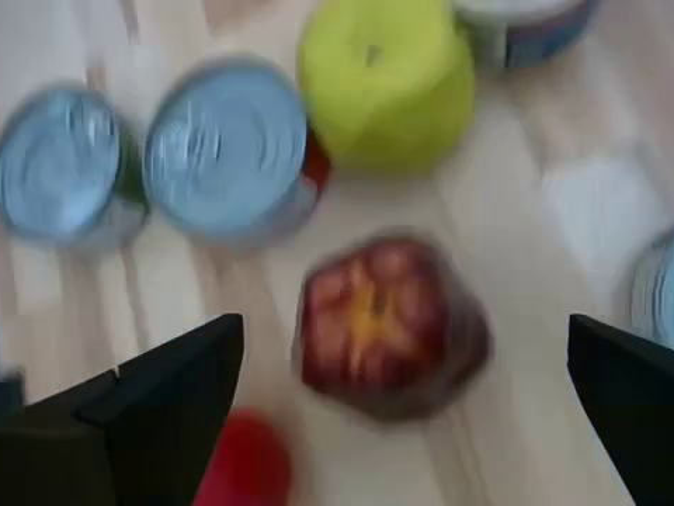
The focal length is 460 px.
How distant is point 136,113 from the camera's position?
0.278 meters

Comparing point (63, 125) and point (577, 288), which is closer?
point (577, 288)

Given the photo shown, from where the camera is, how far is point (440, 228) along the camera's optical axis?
0.687 feet

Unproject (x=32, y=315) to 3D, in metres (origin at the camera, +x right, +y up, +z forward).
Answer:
(-0.180, -0.037, 0.280)

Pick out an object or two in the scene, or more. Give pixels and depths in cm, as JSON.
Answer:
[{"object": "dark red apple", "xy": [386, 326], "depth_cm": 13.1}]

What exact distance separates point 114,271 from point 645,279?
26.2cm

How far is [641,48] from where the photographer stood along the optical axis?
0.630 feet

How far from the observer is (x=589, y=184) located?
191 mm

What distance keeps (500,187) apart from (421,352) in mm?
106

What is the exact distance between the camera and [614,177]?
188mm

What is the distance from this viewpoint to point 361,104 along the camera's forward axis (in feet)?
0.531

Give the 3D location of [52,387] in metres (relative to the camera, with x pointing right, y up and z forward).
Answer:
(-0.161, -0.076, 0.268)

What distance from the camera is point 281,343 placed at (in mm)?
227

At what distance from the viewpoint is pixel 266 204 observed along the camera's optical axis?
8.11 inches

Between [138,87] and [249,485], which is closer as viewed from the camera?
[249,485]

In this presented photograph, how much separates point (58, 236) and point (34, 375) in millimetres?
93

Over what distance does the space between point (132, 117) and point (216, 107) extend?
86 mm

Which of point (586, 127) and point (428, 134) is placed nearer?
point (428, 134)
